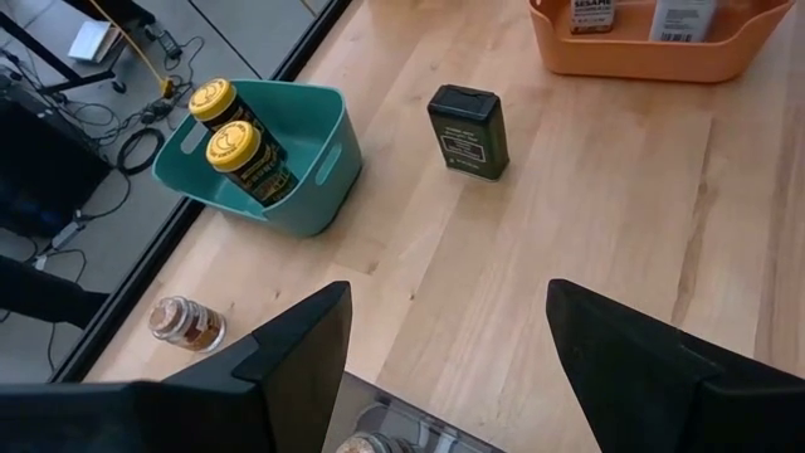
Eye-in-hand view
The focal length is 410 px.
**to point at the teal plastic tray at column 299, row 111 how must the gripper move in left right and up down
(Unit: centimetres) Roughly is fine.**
Roughly 13 centimeters left and 3 centimeters up.

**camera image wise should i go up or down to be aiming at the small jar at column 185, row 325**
Down.

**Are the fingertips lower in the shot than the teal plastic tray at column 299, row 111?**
Yes.

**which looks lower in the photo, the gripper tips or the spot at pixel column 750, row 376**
In the photo, the spot at pixel column 750, row 376 appears lower than the gripper tips.

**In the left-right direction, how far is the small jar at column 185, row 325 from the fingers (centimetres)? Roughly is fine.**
21 centimeters left, more or less.

